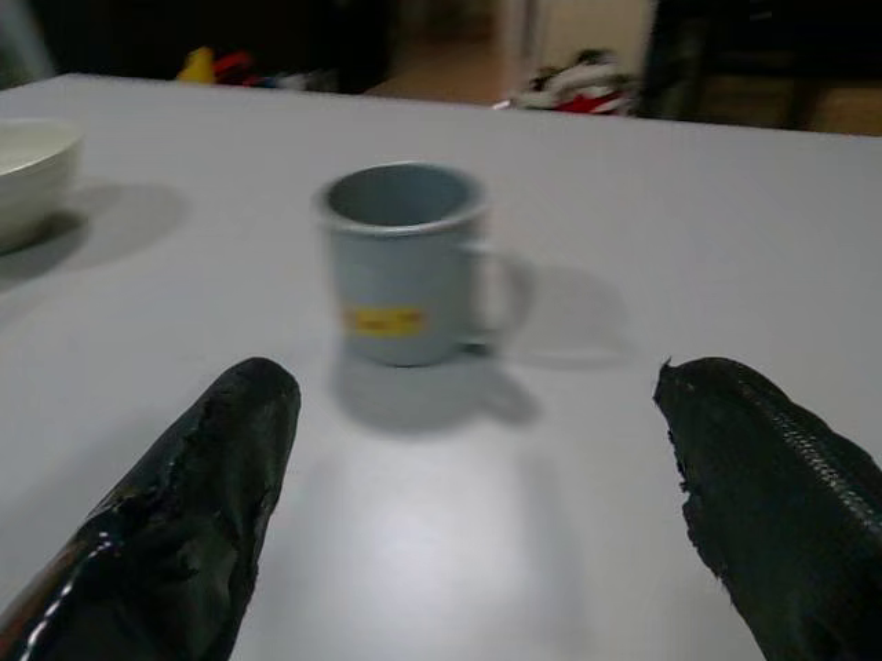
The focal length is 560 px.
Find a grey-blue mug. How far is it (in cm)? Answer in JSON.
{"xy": [383, 240], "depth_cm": 23.4}
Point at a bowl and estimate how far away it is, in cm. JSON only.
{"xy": [25, 193], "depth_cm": 36.4}
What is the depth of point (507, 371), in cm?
27.2
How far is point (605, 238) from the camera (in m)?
0.374
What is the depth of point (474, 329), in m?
0.288
